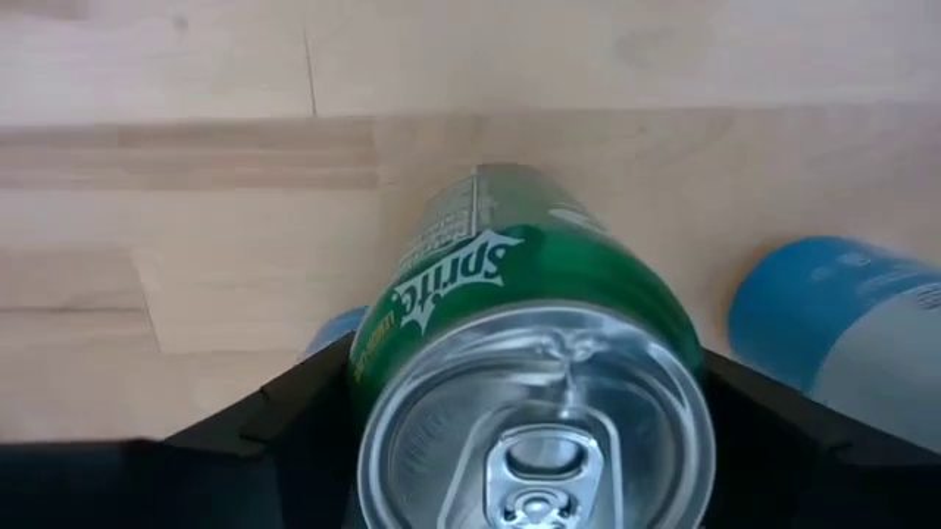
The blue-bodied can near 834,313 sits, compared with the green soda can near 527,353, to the right in the photo.
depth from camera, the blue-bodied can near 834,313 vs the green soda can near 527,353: farther
